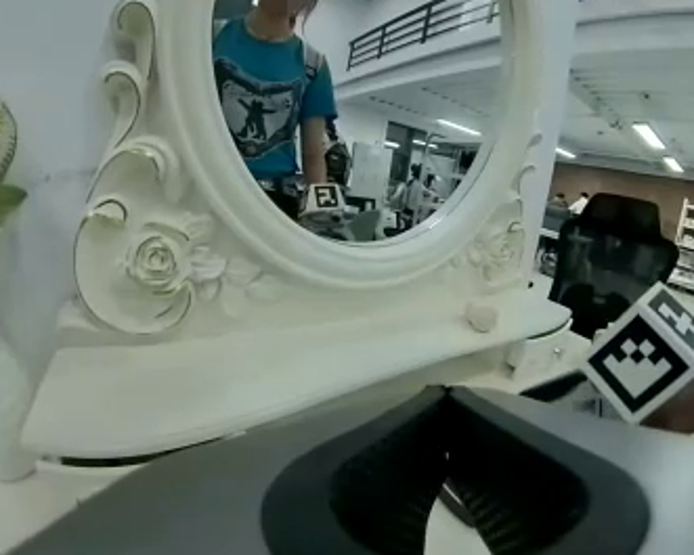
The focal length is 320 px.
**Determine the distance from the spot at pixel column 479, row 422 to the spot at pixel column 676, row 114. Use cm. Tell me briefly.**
About 479.6 centimetres, straight-line.

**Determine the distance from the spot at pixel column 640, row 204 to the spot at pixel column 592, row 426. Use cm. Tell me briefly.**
About 140.5 centimetres, straight-line.

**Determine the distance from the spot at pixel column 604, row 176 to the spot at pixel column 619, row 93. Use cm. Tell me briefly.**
About 153.2 centimetres, straight-line.

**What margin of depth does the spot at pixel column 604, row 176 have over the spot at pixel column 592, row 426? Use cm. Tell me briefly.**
About 347.8 centimetres.

